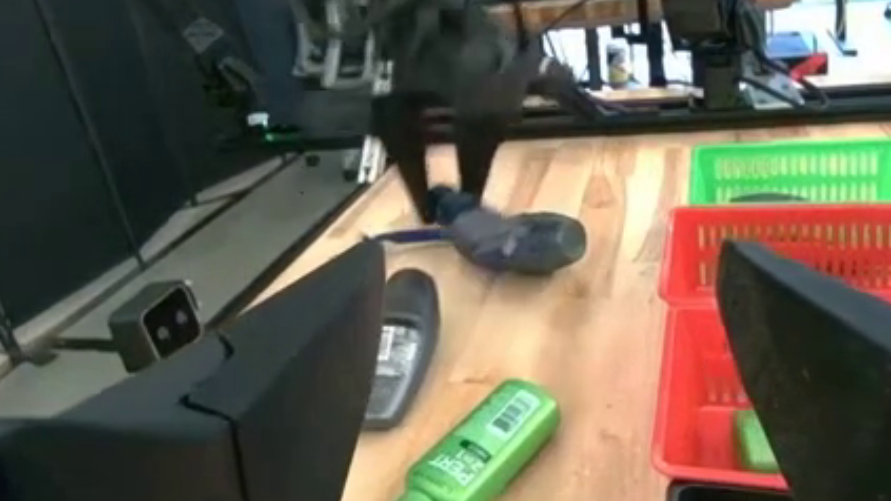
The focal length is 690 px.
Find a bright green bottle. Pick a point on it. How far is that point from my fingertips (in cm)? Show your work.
Where the fingertips would meet: pixel (568, 281), depth: about 10.9 cm
Bright green bottle: pixel (460, 474), depth: about 30.6 cm
Ahead = object depth - fingertip depth = 30.6 - 10.9 = 19.7 cm
Right of the fingertips: about -2.9 cm
Down from the fingertips: about 12.0 cm
Straight-line distance = sqrt(ahead^2 + right^2 + down^2) = sqrt(19.7^2 + (-2.9)^2 + 12.0^2) = 23.2 cm
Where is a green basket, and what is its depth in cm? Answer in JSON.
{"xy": [816, 169], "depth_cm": 52.5}
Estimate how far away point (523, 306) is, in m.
0.474
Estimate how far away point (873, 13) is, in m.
4.289
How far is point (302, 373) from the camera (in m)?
0.075
